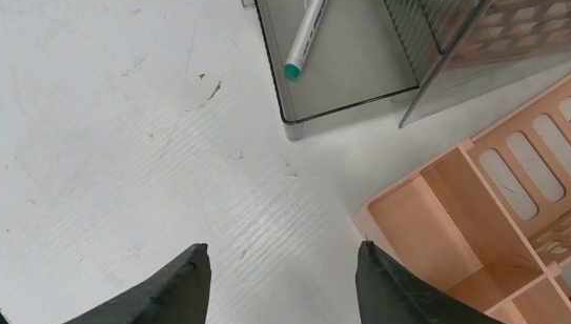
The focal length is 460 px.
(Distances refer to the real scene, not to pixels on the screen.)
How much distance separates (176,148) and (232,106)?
5.4cm

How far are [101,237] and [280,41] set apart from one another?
20.3 centimetres

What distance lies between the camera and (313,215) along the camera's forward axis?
334 millimetres

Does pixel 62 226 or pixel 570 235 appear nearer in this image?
pixel 570 235

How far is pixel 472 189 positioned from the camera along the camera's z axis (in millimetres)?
261

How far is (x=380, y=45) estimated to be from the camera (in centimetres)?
35.5

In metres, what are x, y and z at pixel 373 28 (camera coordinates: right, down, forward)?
(0.068, -0.102, 0.358)

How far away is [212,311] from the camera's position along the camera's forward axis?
323 mm

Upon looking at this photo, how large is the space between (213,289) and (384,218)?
13.5 cm

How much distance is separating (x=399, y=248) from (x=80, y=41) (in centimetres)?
29.8

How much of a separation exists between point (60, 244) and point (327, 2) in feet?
0.910

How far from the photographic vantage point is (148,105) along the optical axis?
35.9cm

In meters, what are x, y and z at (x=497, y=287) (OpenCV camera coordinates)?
(0.121, 0.071, 0.252)

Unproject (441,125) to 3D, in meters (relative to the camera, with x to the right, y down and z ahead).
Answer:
(0.116, -0.027, 0.342)

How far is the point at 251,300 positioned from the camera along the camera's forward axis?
0.323m

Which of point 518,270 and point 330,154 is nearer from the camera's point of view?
point 518,270

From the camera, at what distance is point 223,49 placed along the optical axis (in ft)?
1.195

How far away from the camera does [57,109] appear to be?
363 mm

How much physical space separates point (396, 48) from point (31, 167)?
0.978 feet

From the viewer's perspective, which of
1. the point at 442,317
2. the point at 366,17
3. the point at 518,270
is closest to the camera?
the point at 442,317

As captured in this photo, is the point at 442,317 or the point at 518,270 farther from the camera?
the point at 518,270

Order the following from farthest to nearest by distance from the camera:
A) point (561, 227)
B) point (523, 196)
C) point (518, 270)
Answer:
point (523, 196), point (561, 227), point (518, 270)

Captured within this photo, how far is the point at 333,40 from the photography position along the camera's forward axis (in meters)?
0.358
